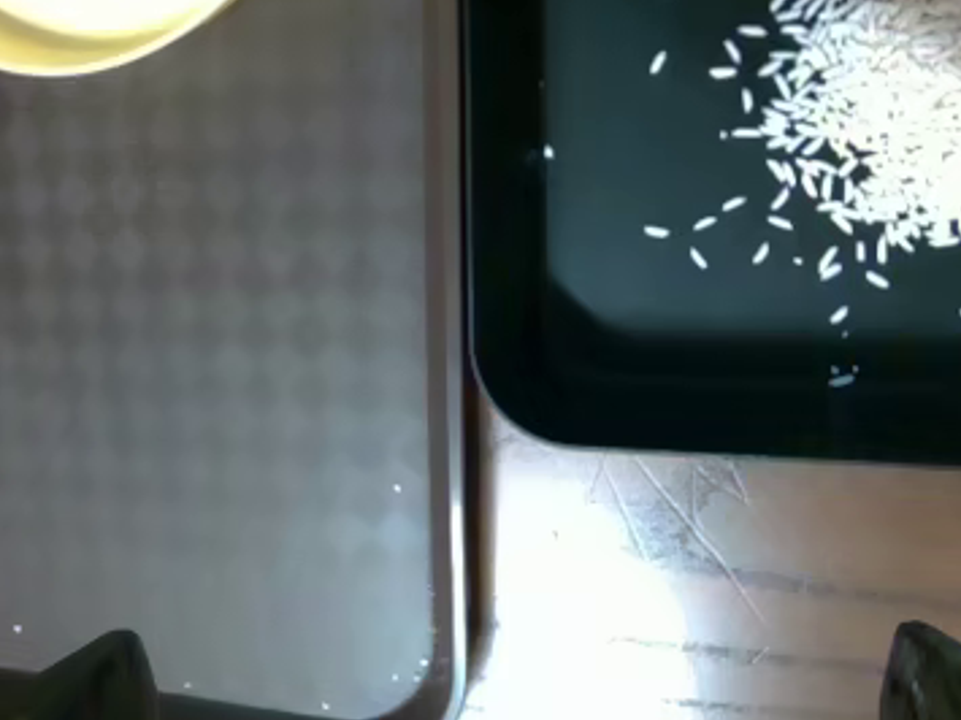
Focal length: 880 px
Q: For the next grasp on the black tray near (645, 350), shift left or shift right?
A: right
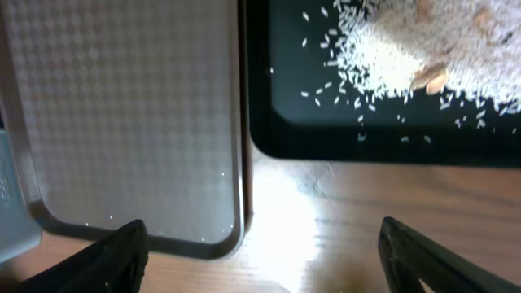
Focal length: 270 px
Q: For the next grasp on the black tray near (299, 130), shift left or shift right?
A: right
